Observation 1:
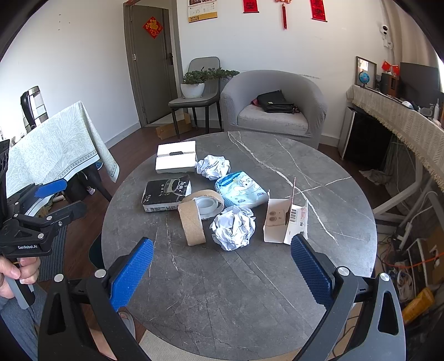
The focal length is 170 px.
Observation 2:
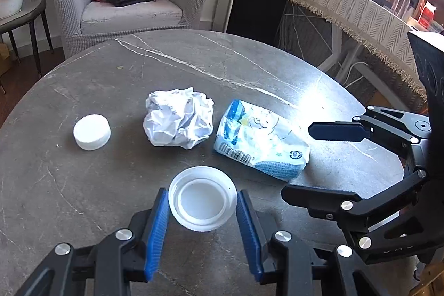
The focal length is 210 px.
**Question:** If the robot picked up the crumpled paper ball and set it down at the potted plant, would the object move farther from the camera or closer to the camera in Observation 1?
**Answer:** farther

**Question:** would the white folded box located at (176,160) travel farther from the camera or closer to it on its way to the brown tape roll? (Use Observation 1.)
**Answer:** closer

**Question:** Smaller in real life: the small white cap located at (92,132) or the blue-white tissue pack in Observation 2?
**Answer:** the small white cap

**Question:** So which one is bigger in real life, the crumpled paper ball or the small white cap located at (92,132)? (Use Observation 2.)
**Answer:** the crumpled paper ball

